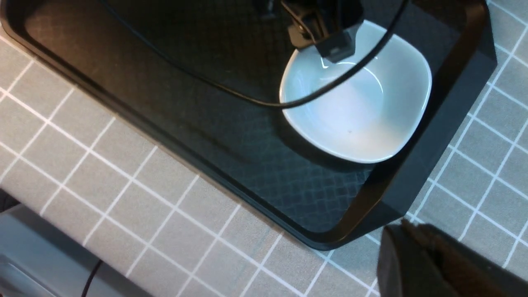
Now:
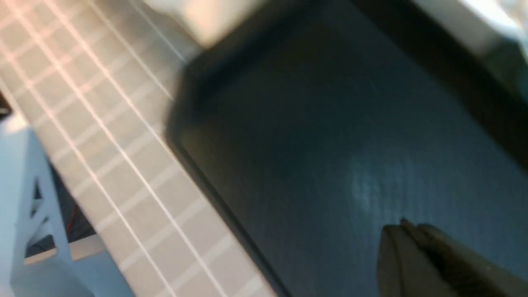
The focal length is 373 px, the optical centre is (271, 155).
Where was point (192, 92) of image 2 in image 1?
out of view
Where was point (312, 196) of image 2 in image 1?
[176, 46]
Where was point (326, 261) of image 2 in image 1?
[209, 103]
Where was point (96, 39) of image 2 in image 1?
out of view
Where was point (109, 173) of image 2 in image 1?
out of view
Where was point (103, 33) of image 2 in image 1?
out of view
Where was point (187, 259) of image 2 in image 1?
[63, 149]
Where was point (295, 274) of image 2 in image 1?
[182, 125]
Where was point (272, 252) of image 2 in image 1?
[152, 112]
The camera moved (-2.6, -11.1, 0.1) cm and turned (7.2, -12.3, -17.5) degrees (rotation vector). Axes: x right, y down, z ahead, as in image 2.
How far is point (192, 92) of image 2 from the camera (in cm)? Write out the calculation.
Same point in image 1: out of view, so can't triangulate
Estimated depth: about 42.6 cm
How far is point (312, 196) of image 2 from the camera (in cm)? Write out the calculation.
Same point in image 1: (176, 46)
Lens distortion: small
With the camera's turn undone = (176, 46) rotated by (-7.2, 12.3, 17.5) degrees = (287, 86)
Disparity in y = 86 - 196 = -110 px
Pixels from centre = 86 - 155 = -69 px
Depth = (focal length * move down - pixels from centre * move ahead) / disparity = (373 * (-11.1) - (-69) * 0.1) / (-110) = (-4140.3 - (-6.9)) / (-110) = -4133.4 / (-110) = 37.6 cm
